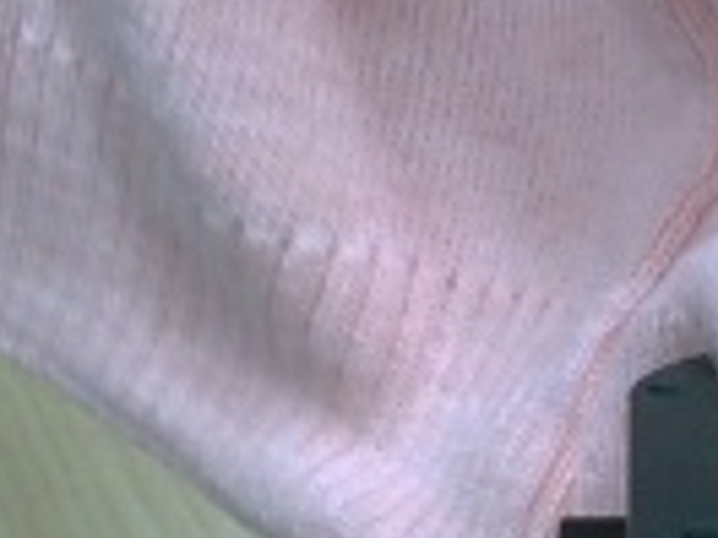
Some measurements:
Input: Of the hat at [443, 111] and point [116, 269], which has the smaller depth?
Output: hat at [443, 111]
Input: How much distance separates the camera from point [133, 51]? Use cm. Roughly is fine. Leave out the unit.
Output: 14
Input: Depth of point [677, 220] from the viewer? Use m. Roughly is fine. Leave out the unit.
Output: 0.12
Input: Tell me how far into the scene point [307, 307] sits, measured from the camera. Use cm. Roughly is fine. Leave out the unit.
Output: 15
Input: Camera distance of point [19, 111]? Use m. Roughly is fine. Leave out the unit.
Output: 0.16
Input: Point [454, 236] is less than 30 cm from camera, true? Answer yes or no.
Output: Yes.
